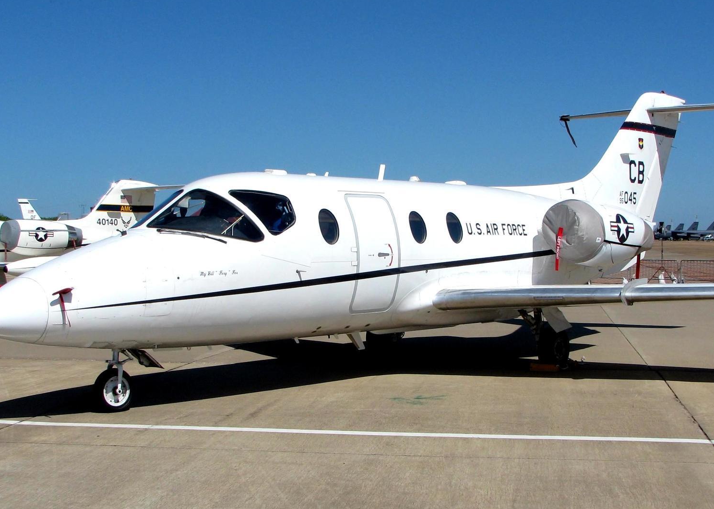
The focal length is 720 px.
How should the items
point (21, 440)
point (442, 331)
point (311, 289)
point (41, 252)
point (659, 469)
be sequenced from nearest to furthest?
point (659, 469)
point (21, 440)
point (311, 289)
point (442, 331)
point (41, 252)

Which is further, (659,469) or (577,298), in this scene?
(577,298)

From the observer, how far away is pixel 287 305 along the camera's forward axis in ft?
27.4

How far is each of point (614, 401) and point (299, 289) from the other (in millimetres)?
3871

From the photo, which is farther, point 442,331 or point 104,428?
point 442,331

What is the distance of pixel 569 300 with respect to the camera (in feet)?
30.7

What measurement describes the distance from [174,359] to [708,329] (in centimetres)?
1069

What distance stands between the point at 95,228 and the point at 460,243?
22326 mm

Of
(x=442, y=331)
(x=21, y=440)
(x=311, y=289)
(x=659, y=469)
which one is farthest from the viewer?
(x=442, y=331)

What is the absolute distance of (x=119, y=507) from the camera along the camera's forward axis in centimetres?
514

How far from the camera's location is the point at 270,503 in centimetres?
517

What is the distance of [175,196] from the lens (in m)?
8.28

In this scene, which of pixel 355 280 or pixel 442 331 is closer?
pixel 355 280

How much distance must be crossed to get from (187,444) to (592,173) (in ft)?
32.5

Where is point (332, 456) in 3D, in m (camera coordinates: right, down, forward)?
(-0.21, 1.74, 6.25)

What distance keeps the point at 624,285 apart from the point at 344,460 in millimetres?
5081

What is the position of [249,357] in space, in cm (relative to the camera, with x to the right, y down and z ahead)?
(-168, 162, 1150)

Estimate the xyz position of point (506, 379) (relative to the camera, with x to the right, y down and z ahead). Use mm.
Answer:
(2020, 1679, 9643)

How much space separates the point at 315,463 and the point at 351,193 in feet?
14.2

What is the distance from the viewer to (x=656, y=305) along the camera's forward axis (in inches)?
791

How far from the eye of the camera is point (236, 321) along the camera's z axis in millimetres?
7986

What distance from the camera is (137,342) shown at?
24.7 feet

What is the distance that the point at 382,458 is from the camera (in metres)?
6.17
